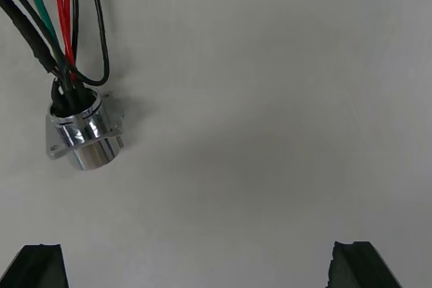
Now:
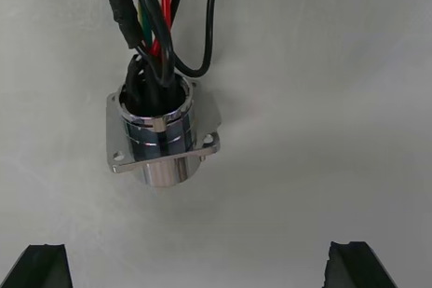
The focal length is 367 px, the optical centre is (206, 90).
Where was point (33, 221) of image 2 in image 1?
[4, 227]
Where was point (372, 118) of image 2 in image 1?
[238, 99]
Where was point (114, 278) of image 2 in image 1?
[76, 263]
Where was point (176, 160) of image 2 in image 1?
[93, 148]
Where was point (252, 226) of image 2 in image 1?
[173, 198]
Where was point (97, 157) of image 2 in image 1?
[44, 165]
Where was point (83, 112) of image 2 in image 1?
[28, 133]
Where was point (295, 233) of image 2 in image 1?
[208, 198]
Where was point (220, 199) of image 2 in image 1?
[143, 181]
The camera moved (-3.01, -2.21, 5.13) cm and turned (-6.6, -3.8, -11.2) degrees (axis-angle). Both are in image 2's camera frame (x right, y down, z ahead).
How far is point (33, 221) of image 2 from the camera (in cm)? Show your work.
Match in image 1: (4, 227)
Lens distortion: small
With the camera's turn undone = (4, 227) rotated by (6.6, 3.8, 11.2) degrees = (23, 141)
Parallax in y = 141 − 221 = -80 px
Pixels from centre = 141 − 90 = 51 px
Depth = (focal length × move down − pixels from centre × move ahead) ÷ parallax = (367 × (-2.21) − 51 × 5.13) ÷ (-80) = (-811.07 − 261.63) ÷ (-80) = -1072.7 ÷ (-80) = 13.4 cm
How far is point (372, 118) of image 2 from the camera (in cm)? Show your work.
Match in image 1: (238, 99)
Lens distortion: small
With the camera's turn undone = (238, 99) rotated by (6.6, 3.8, 11.2) degrees = (264, 65)
Parallax in x = 264 − 372 = -108 px
Pixels from centre = 264 − 206 = 58 px
Depth = (focal length × move right − pixels from centre × move ahead) ÷ parallax = (367 × (-3.01) − 58 × 5.13) ÷ (-108) = (-1104.67 − 297.54) ÷ (-108) = -1402.21 ÷ (-108) = 13.0 cm
